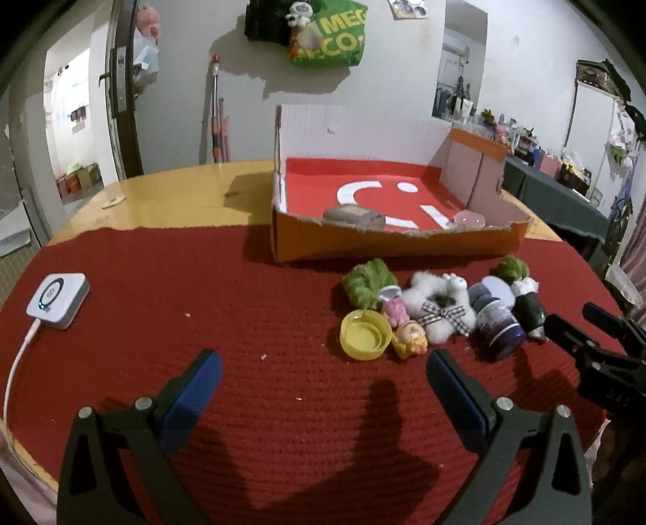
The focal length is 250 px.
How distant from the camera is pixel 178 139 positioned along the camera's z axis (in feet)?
3.393

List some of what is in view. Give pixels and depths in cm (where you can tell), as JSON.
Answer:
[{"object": "cable", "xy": [25, 343]}, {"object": "checked bow", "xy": [436, 310], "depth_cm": 15.5}]

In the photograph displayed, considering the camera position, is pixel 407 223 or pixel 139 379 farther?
pixel 407 223

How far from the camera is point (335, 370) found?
0.453 feet

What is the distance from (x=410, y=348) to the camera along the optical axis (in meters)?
0.135

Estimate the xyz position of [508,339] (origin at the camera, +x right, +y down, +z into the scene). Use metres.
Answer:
(0.126, 0.044, 0.127)

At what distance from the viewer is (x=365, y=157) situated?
1.075 feet

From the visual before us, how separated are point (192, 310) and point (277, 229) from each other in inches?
3.38

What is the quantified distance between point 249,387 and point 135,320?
10.6 cm

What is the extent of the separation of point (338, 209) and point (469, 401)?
0.596 feet

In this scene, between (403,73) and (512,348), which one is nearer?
(512,348)

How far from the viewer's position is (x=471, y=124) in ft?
2.868

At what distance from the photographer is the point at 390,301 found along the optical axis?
0.158 m

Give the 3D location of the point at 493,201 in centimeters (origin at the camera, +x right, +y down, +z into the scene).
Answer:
(22.5, -9.5, 25.5)

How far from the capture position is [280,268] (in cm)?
19.8

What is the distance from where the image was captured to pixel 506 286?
0.173 m

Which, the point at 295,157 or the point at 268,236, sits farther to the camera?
the point at 295,157

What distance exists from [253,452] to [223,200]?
10.90 inches
